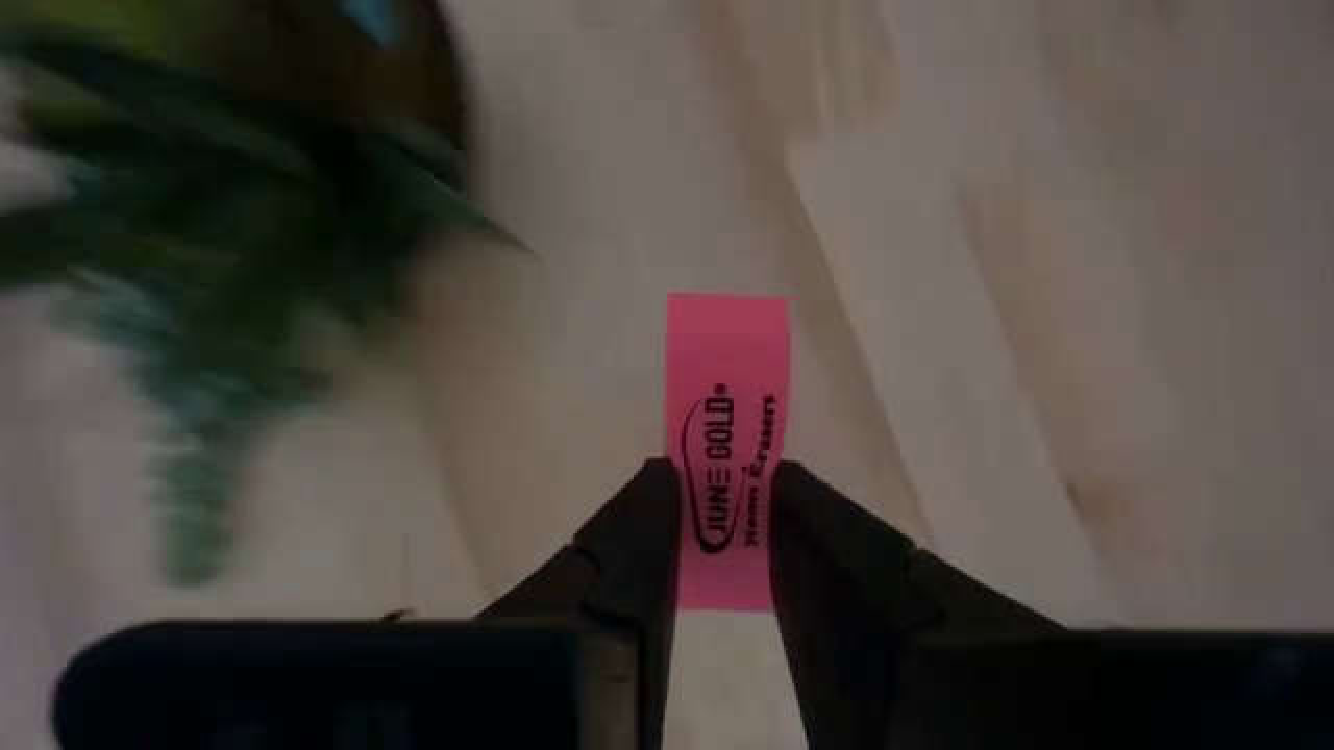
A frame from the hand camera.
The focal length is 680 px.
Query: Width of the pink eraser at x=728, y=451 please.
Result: 17 mm
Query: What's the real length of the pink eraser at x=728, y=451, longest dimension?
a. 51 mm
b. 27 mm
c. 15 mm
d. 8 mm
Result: a
